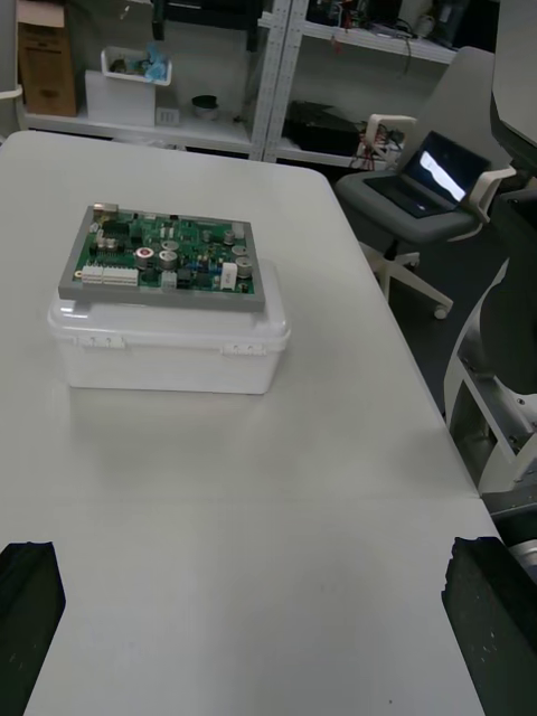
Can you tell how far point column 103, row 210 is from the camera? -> around 49.3 cm
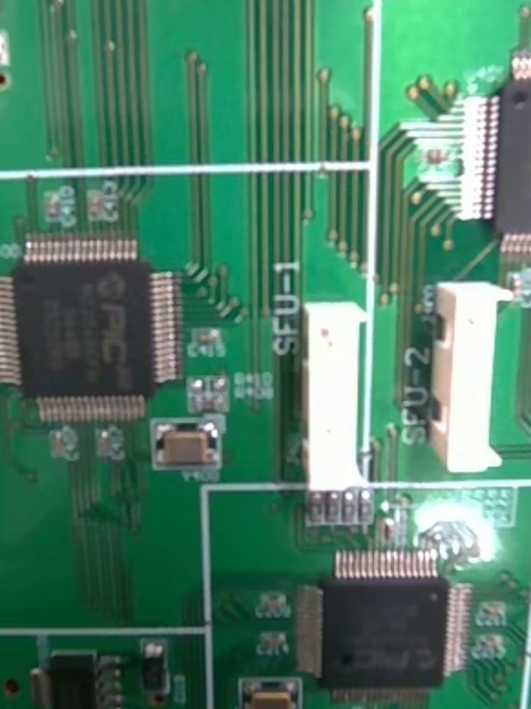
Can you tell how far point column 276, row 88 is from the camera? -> around 4.8 cm
